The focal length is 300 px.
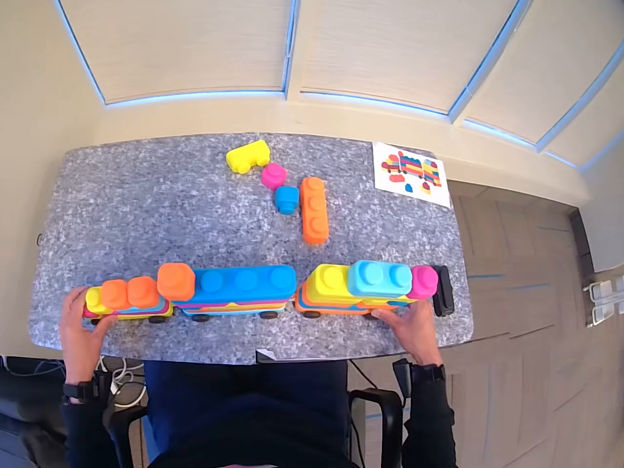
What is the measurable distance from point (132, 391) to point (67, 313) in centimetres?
85.5

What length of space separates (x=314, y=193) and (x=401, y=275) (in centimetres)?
27.1

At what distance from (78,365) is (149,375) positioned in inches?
8.95

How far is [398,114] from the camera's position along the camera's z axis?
4.582 ft

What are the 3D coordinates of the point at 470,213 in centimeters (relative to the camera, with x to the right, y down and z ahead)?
(99.6, -14.4, 168.3)

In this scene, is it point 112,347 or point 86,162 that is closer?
point 112,347

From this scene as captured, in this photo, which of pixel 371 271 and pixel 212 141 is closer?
pixel 371 271

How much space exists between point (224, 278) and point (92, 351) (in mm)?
270

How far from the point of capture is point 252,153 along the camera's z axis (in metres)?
0.614

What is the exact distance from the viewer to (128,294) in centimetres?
37.5

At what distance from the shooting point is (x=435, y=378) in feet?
1.456

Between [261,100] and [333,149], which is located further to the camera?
[261,100]

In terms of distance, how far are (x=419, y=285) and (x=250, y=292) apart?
234mm

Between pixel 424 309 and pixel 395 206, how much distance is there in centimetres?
27.2

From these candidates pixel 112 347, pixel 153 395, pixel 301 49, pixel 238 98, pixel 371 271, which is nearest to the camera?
pixel 371 271

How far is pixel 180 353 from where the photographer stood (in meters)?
0.469

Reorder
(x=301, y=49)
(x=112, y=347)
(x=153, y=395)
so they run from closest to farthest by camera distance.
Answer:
(x=112, y=347)
(x=153, y=395)
(x=301, y=49)

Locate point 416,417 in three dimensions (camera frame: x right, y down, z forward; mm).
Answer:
(210, 316, 449)

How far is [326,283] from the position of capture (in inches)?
15.93

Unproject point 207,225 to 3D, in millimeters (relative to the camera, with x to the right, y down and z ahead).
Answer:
(-204, -19, 569)

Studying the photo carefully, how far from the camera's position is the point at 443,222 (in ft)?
2.294

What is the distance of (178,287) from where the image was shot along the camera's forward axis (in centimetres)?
34.1

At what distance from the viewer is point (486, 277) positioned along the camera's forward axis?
5.192ft
